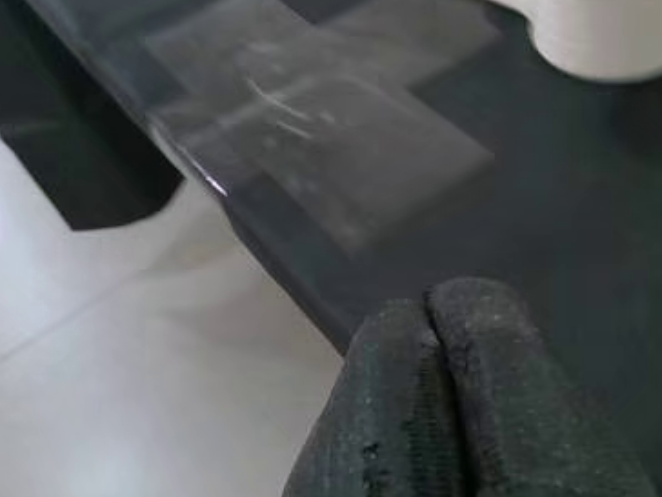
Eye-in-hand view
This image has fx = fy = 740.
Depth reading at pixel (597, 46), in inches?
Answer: 9.7 inches, roughly.
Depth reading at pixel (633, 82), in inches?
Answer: 10.5 inches, roughly.
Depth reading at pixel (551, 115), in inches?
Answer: 10.5 inches, roughly.
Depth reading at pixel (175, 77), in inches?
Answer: 13.0 inches, roughly.
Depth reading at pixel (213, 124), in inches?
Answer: 12.0 inches, roughly.
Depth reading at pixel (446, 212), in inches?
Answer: 9.8 inches, roughly.
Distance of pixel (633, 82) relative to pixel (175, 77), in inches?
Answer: Estimated: 7.5 inches.
